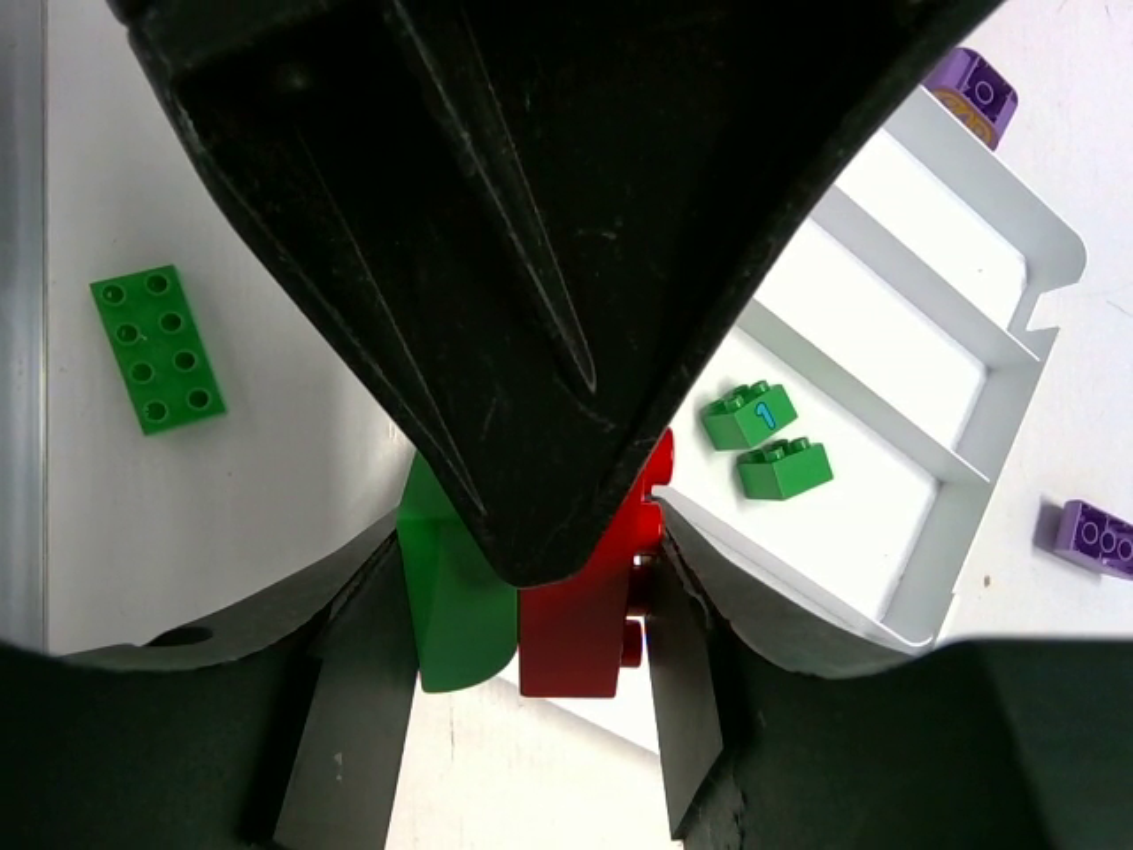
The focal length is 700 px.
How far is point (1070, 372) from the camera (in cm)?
44.5
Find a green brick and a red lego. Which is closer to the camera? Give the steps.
Green brick: at (144, 309), depth: about 27.4 cm
Red lego: at (579, 638), depth: about 13.1 cm
Compare the depths: 13.1 < 27.4
Closer to the camera: red lego
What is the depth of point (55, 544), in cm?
26.8
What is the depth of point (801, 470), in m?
0.335
